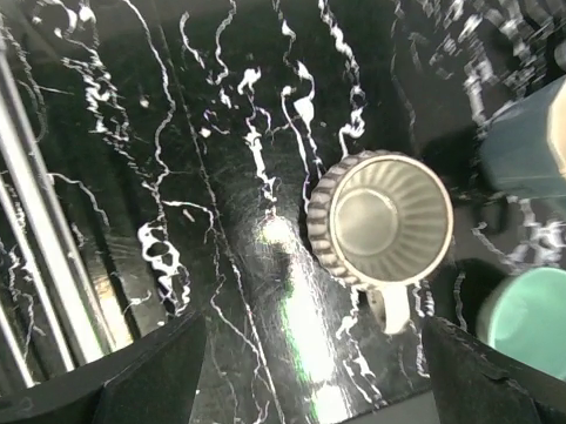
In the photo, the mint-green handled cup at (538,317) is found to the right of the gripper.
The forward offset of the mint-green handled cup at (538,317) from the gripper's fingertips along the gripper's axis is 5.7 in.
